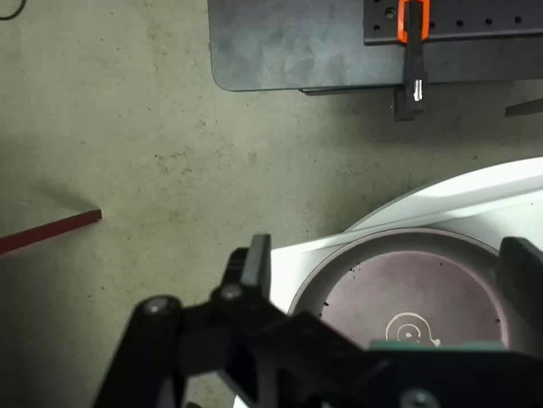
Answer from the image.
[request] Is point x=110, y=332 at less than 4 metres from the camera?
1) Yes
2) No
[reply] 1
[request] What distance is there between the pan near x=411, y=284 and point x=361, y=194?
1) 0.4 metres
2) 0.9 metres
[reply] 2
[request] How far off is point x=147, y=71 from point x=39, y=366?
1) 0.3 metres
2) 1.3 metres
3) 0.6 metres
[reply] 2
